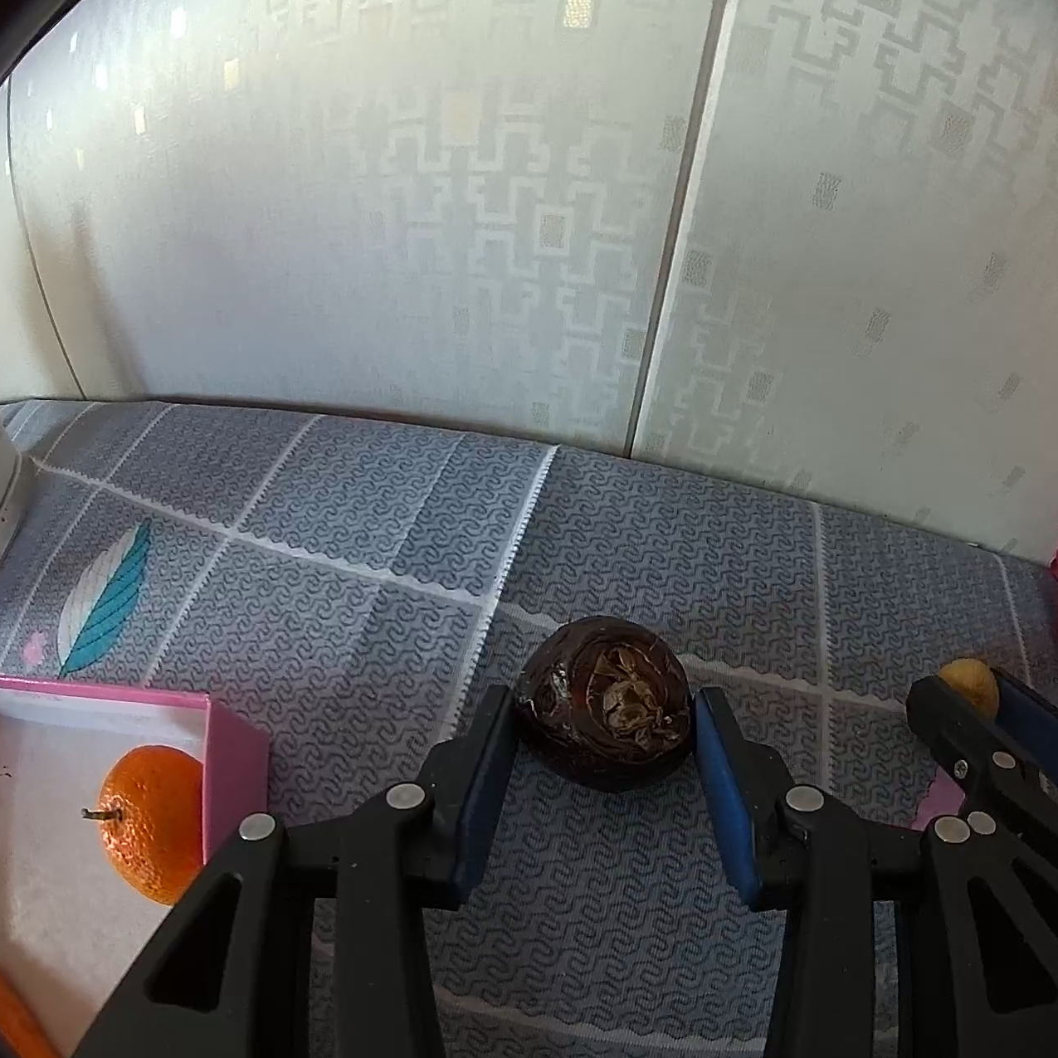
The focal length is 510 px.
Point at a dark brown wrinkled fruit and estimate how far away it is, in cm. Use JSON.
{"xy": [607, 712], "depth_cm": 10.6}
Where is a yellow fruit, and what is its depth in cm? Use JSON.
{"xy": [969, 682], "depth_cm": 12.5}
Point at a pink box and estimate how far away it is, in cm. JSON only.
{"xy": [233, 749], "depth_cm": 8.8}
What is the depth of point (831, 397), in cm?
16.1
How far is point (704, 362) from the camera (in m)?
0.162
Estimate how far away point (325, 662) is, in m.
0.126
